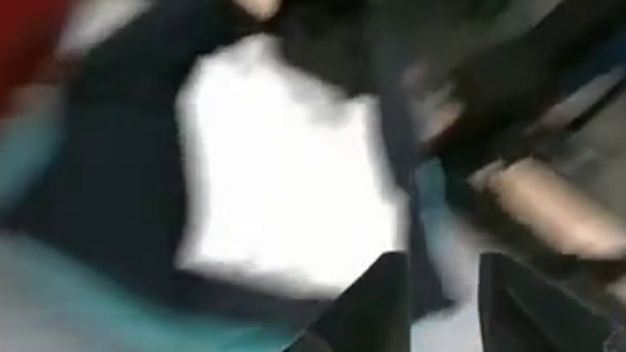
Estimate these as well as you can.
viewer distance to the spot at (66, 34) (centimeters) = 40
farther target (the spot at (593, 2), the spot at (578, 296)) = spot at (578, 296)
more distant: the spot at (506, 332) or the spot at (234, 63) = spot at (234, 63)
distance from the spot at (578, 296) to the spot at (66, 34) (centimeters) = 53
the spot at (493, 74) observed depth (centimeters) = 54
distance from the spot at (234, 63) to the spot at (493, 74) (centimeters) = 27
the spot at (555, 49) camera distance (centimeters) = 51
